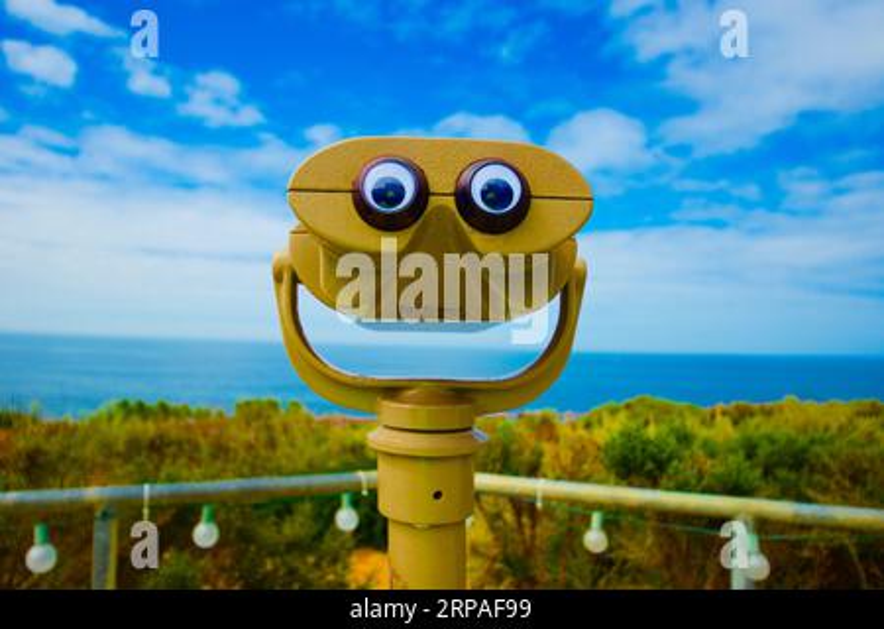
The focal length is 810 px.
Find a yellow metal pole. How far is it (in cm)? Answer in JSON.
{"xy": [427, 486], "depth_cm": 111.0}
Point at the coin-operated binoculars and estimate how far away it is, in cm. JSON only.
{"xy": [442, 244], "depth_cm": 105.4}
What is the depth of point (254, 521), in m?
2.570
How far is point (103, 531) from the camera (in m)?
1.938
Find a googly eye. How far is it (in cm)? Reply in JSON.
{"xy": [389, 193], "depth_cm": 100.3}
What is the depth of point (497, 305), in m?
1.099
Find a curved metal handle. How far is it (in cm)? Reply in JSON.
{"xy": [387, 388], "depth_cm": 118.2}
